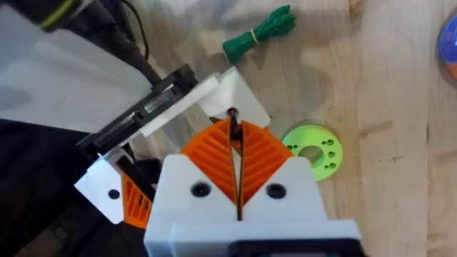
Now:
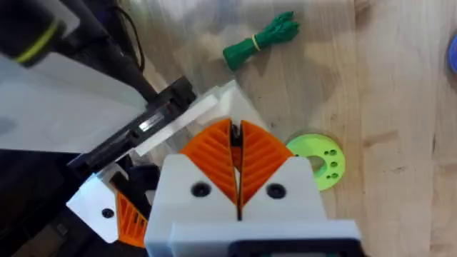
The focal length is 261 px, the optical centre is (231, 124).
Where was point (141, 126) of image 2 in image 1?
[146, 108]
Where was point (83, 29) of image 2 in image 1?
[91, 17]
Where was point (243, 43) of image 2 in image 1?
[242, 36]
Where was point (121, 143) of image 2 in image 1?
[128, 124]
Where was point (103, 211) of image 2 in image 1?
[109, 192]
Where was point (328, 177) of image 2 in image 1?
[326, 167]
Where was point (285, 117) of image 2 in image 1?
[283, 109]
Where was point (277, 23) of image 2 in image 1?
[274, 17]
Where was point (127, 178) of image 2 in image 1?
[132, 162]
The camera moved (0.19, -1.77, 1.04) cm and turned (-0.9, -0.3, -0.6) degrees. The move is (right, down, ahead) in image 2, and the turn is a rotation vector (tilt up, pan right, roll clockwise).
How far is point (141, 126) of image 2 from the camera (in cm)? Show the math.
Match in image 1: (146, 108)
Lens distortion: small
Corrected for the turn = (146, 108) rotated by (0.9, 0.3, 0.6) degrees = (148, 103)
Shift in y = 103 - 126 = -23 px
Pixels from centre = 103 - 124 = -21 px
Depth = (focal length · move down - pixels from centre · move ahead) / shift = (261 · (-1.77) - (-21) · 1.04) / (-23) = (-461.97 - (-21.84)) / (-23) = -440.13 / (-23) = 19.1 cm
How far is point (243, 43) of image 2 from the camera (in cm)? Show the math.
Match in image 1: (242, 36)
Lens distortion: small
Corrected for the turn = (242, 36) rotated by (0.9, 0.3, 0.6) degrees = (244, 32)
Shift in y = 32 - 43 = -11 px
Pixels from centre = 32 - 124 = -92 px
Depth = (focal length · move down - pixels from centre · move ahead) / shift = (261 · (-1.77) - (-92) · 1.04) / (-11) = (-461.97 - (-95.68)) / (-11) = -366.29 / (-11) = 33.3 cm
